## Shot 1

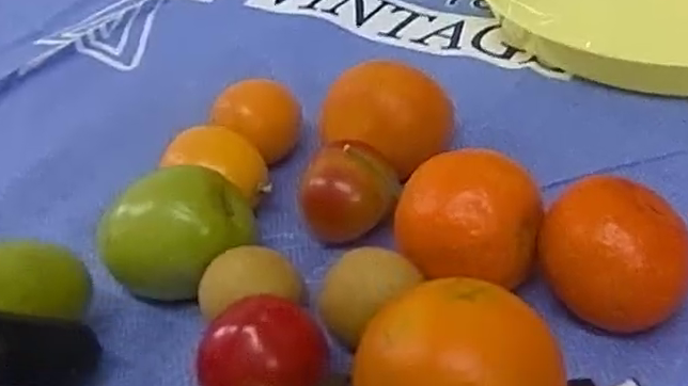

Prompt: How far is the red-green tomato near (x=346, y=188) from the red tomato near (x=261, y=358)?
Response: Roughly 7.3 centimeters.

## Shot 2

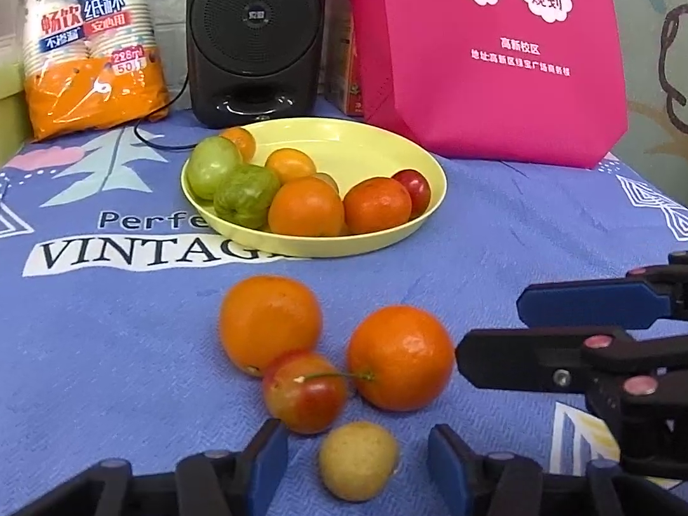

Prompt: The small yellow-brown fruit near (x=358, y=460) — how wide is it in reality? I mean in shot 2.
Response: About 2.6 centimeters, judging by the image.

